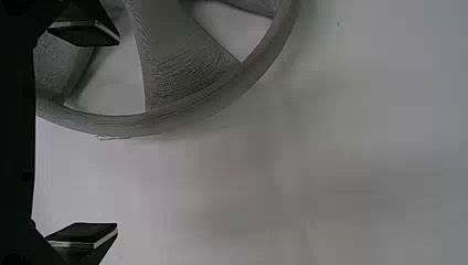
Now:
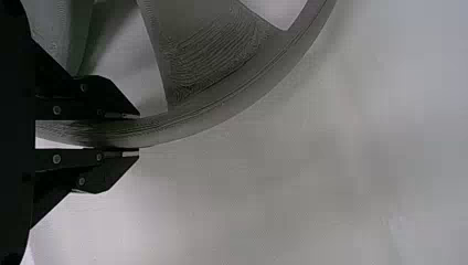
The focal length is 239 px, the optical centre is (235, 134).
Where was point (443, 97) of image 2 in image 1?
[365, 126]
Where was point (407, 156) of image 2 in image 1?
[331, 169]
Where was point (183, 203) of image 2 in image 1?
[150, 185]
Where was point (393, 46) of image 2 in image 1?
[331, 80]
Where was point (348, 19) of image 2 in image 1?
[298, 54]
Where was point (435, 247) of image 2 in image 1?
[342, 245]
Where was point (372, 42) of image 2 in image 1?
[315, 75]
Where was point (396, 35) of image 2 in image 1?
[335, 72]
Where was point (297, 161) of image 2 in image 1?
[243, 163]
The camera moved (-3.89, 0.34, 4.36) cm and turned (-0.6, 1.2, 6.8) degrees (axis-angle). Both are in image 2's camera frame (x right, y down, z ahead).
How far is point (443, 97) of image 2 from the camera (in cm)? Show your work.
Same point in image 1: (365, 126)
Lens distortion: small
Corrected for the turn = (365, 126) rotated by (0.6, -1.2, -6.8) degrees = (357, 109)
Parallax in x = 357 - 443 = -86 px
Pixels from centre = 357 - 235 = 122 px
Depth = (focal length * move right - pixels from centre * move ahead) / parallax = (239 * (-3.89) - 122 * 4.36) / (-86) = (-929.71 - 531.92) / (-86) = -1461.63 / (-86) = 17.0 cm
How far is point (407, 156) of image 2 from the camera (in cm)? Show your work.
Same point in image 1: (331, 169)
Lens distortion: small
Corrected for the turn = (331, 169) rotated by (0.6, -1.2, -6.8) degrees = (328, 155)
Parallax in x = 328 - 407 = -79 px
Pixels from centre = 328 - 235 = 93 px
Depth = (focal length * move right - pixels from centre * move ahead) / parallax = (239 * (-3.89) - 93 * 4.36) / (-79) = (-929.71 - 405.48) / (-79) = -1335.19 / (-79) = 16.9 cm
